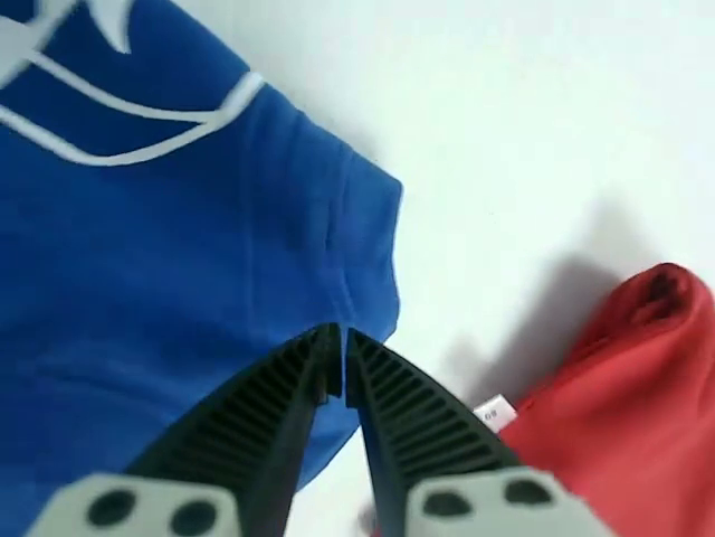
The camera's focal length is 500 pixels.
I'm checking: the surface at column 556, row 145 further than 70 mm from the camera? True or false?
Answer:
true
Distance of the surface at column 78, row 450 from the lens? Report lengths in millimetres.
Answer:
I'd estimate 162 mm.
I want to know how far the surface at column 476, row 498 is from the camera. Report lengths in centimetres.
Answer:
7.4 cm, roughly.
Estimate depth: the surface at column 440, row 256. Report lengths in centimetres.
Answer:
About 18.0 cm.
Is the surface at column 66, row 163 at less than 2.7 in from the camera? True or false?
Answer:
false
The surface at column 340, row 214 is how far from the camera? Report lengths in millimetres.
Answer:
About 161 mm.
